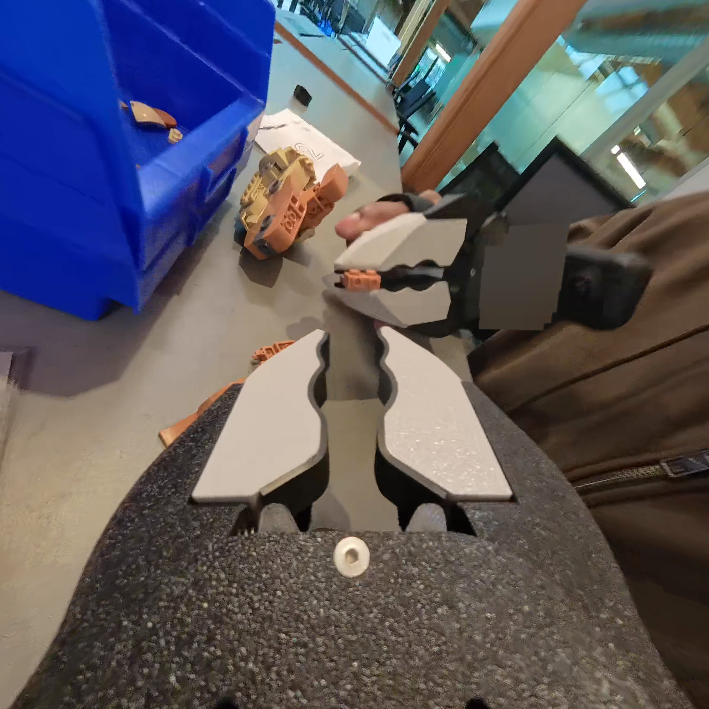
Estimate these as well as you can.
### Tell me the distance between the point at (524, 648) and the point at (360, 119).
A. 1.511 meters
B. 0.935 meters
A.

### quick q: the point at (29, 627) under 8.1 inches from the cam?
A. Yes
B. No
A.

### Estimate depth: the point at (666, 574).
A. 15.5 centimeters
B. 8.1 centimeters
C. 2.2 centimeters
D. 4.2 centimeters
A.

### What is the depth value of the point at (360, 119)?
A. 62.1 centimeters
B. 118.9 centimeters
B.

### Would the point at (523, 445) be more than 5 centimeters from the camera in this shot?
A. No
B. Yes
B.

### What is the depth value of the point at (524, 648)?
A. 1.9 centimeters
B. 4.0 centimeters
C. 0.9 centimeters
B.

